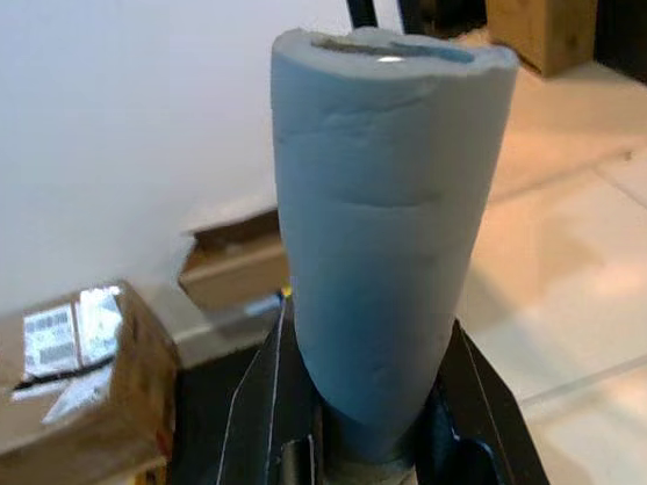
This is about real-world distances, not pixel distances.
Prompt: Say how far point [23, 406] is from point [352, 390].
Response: 95.9 centimeters.

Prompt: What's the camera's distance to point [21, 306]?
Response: 95.4 centimeters.

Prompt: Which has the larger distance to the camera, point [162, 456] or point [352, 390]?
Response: Point [162, 456].

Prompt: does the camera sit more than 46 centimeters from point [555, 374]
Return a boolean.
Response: True

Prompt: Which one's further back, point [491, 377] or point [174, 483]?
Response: Point [174, 483].

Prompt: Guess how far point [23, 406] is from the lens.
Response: 81.8 centimeters.

